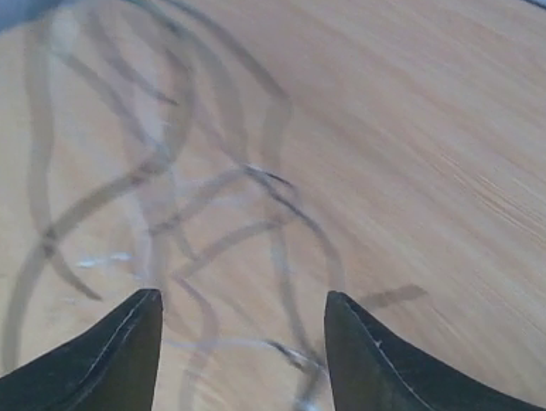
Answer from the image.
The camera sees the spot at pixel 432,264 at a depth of 0.395 m.
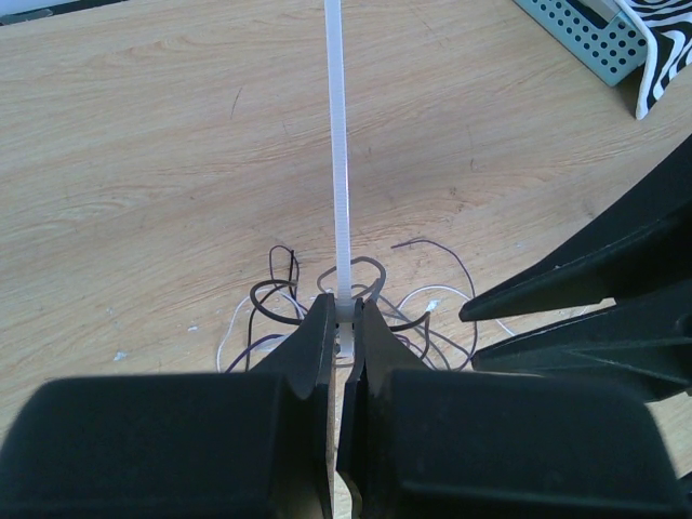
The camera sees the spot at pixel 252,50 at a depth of 0.485 m.
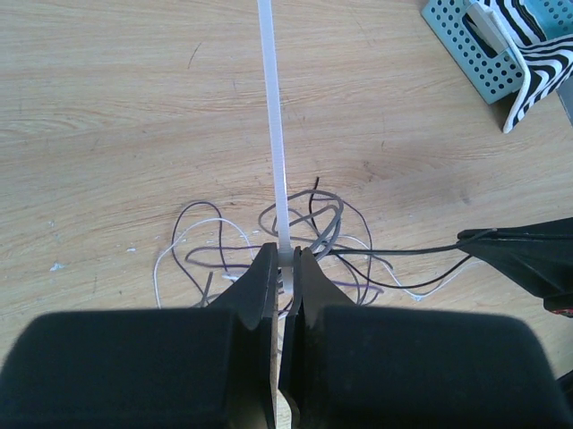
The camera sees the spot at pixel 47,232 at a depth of 0.334 m.
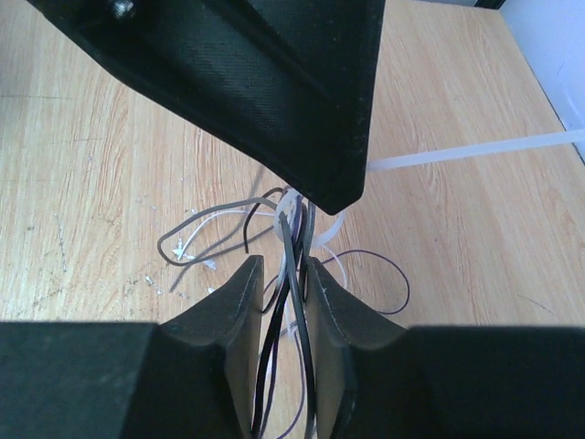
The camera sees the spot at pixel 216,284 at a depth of 0.304 m.
